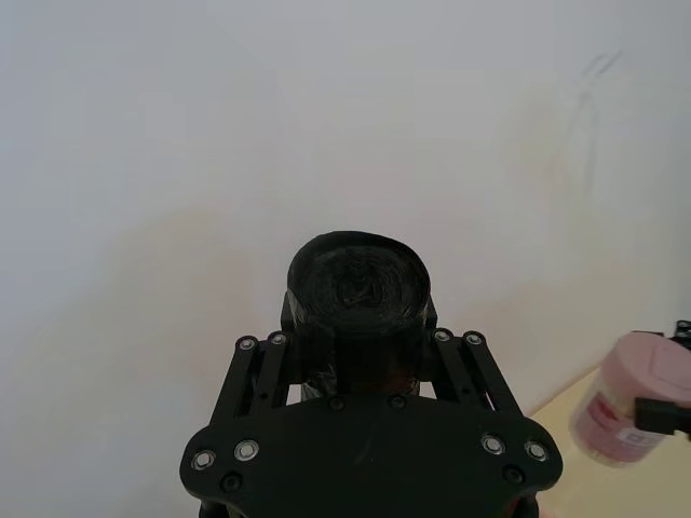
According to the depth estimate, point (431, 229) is 36.2 centimetres from the camera.
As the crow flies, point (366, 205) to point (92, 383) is 21.2 centimetres.
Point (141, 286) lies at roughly 24.3 centimetres from the camera.
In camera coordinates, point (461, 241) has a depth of 38.5 centimetres.
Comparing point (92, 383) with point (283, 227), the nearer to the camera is point (92, 383).
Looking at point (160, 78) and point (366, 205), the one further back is point (366, 205).
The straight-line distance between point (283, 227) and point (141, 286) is 9.6 centimetres.
